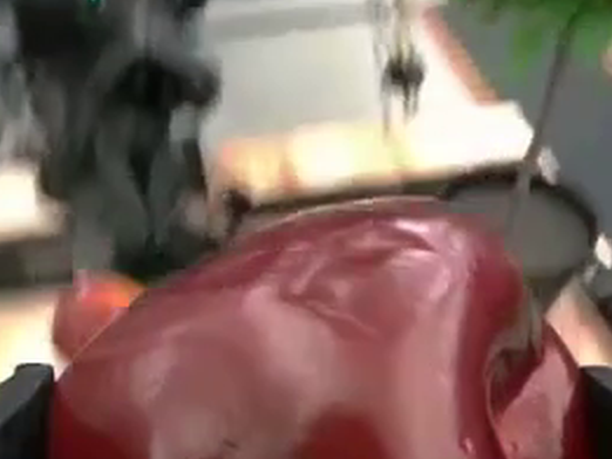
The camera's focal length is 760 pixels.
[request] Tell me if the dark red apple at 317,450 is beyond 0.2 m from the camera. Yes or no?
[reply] no
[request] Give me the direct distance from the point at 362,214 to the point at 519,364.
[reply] The distance separating the point at 362,214 and the point at 519,364 is roughly 0.03 m.
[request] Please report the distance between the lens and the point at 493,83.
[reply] The depth at the point at 493,83 is 2.44 m.
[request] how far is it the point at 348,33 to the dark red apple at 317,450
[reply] distance from the point at 348,33 to the dark red apple at 317,450 is roughly 2.69 m
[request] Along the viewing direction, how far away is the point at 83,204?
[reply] Measured from the camera, the point at 83,204 is 0.41 m away.
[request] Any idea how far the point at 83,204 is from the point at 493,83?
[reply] The point at 83,204 and the point at 493,83 are 2.20 m apart.
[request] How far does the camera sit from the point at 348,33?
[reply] The camera is separated from the point at 348,33 by 2.67 m.
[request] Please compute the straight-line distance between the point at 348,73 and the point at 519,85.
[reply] Going straight from the point at 348,73 to the point at 519,85 covers 0.53 m.
